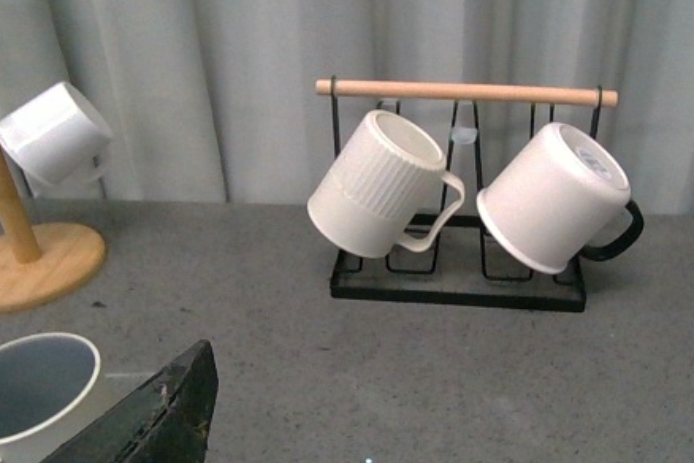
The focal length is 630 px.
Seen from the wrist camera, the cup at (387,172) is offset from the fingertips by 1.1 inches to the left.
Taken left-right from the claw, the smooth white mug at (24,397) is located 9.7 inches to the left.
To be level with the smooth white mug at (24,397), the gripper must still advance 7.8 inches.
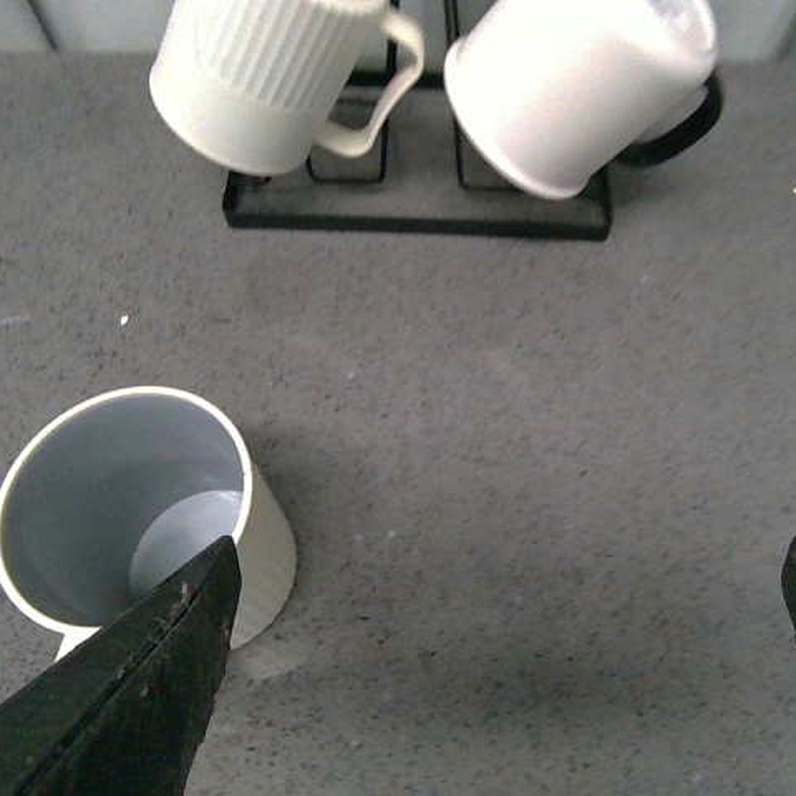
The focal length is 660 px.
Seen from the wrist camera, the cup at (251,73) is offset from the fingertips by 3.6 inches to the left.
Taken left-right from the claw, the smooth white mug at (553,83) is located 1.4 inches to the right.
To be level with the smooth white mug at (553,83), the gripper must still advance 8.9 inches.
